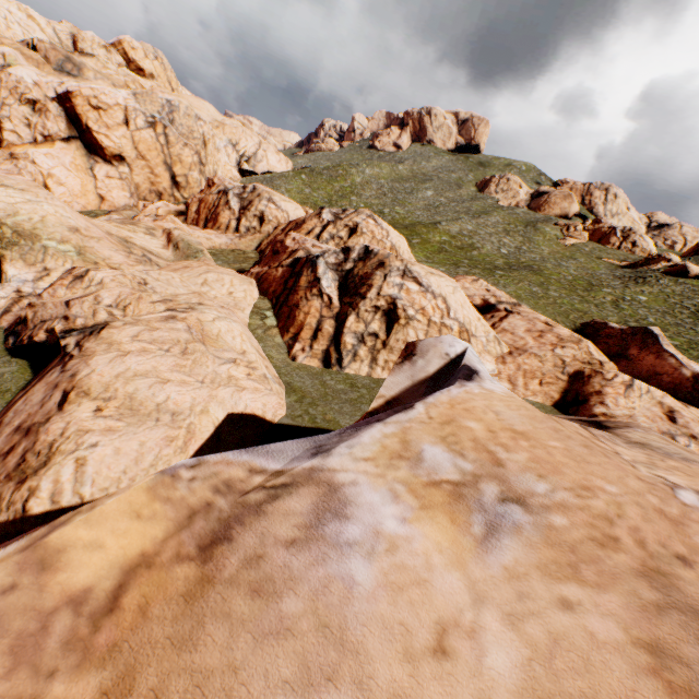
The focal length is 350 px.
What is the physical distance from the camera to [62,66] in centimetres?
5188

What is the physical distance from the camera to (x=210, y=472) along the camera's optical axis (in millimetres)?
3523

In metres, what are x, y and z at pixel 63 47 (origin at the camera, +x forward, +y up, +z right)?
(60.28, 52.09, -49.26)

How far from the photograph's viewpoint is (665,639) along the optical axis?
271cm

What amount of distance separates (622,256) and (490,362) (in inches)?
2183

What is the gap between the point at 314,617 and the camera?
2.52m

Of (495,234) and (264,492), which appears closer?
(264,492)

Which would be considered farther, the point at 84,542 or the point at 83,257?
the point at 83,257

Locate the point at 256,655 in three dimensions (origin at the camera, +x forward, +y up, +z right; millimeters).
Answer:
(2303, -2018, -615)

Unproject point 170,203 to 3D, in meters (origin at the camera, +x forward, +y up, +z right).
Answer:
(51.84, 21.63, -26.49)

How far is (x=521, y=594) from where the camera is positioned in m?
2.79

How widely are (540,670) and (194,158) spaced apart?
229ft

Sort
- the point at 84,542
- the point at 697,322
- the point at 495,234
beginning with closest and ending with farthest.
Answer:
the point at 84,542 → the point at 697,322 → the point at 495,234

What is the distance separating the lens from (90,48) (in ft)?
200

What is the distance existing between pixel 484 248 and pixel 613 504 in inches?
2202

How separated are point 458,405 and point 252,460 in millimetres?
3232

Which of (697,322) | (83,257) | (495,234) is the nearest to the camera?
(83,257)

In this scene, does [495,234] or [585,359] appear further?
[495,234]

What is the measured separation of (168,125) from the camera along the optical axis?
52.5 m

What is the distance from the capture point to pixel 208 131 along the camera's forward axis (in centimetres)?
6025

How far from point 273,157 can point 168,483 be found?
88.7 m

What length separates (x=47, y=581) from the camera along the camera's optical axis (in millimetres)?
2279

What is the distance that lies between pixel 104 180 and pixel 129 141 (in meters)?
6.75
